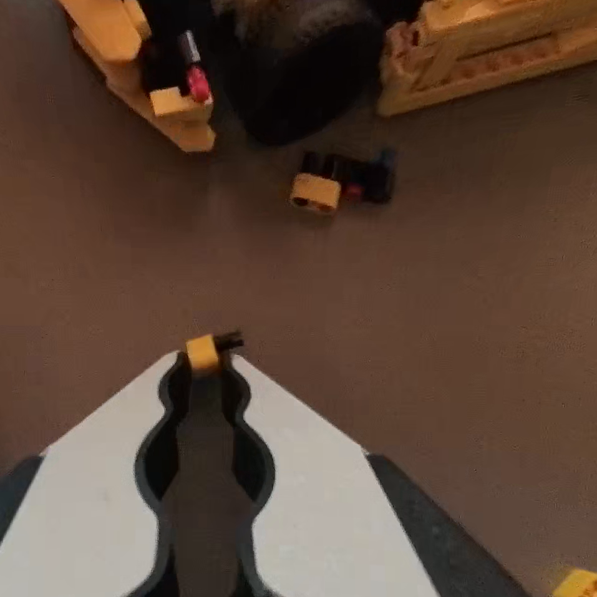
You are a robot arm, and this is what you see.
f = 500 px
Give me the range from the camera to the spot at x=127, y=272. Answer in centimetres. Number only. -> 15.5
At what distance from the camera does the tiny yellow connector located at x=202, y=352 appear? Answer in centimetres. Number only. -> 14.1
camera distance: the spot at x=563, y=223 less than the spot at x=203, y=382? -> nope
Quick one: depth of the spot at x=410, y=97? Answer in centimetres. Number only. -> 18.1
